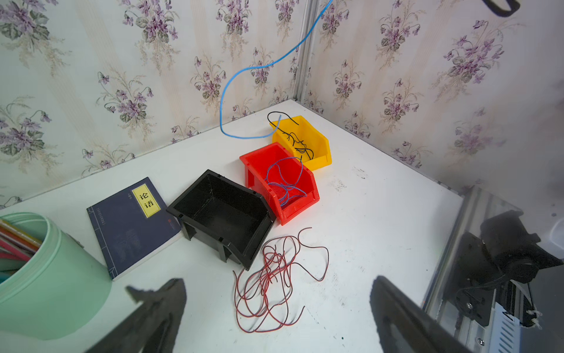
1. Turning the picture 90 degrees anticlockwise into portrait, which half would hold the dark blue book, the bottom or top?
bottom
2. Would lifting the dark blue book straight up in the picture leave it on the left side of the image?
yes
